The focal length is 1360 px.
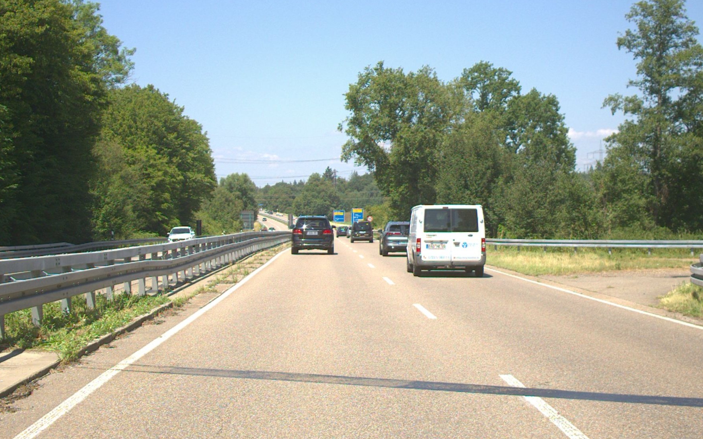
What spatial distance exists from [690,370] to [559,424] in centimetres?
419

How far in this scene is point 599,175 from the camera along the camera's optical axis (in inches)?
2978

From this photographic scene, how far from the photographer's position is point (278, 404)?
35.6ft

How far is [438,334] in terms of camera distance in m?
18.1

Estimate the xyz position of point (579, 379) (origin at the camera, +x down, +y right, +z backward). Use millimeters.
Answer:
(1492, 2132, -12776)

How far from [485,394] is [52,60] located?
58.0 m

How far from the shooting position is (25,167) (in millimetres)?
68865

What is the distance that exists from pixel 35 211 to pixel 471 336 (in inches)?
2107

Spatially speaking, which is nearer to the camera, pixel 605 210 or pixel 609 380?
pixel 609 380

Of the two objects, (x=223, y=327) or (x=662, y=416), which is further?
(x=223, y=327)

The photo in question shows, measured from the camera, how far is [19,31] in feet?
205

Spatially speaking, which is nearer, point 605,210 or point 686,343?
point 686,343

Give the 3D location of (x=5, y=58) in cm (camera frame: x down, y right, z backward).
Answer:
(-718, -1552, -6105)

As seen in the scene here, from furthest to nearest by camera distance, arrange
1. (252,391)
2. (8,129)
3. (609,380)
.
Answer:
(8,129), (609,380), (252,391)

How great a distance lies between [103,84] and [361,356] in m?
64.5

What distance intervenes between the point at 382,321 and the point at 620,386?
27.9 feet

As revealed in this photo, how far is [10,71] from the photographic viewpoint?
62546mm

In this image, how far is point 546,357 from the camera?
14939 millimetres

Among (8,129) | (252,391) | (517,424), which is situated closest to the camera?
(517,424)

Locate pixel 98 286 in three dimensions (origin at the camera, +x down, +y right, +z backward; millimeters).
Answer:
(907, -3467, -18658)

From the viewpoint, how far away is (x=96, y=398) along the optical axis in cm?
1124

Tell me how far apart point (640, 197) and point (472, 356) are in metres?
61.0

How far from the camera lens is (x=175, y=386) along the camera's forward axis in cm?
1194
